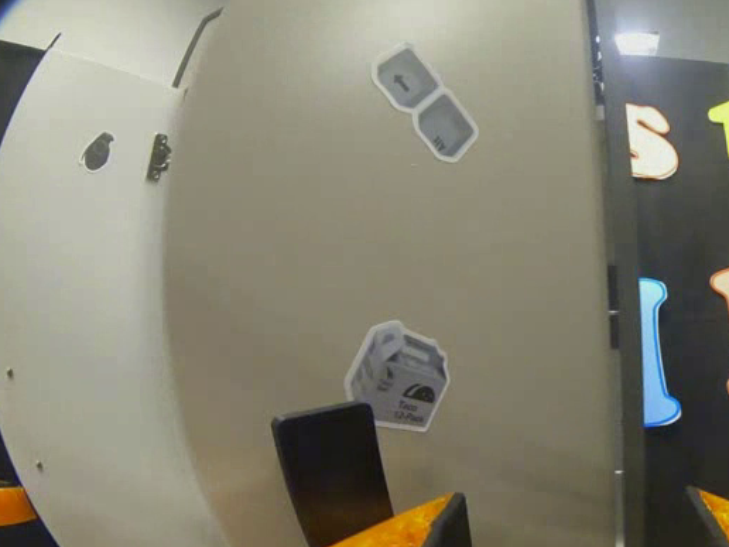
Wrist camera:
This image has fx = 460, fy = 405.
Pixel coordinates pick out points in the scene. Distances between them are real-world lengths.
the spot at [654, 464] to the spot at [618, 216] straight line - 732 millimeters
more remote of the spot at [654, 464] and the spot at [611, 423] - the spot at [654, 464]
the spot at [684, 339] depth - 708 millimeters
distance from the spot at [656, 419] to the spot at [581, 229] - 627 millimeters
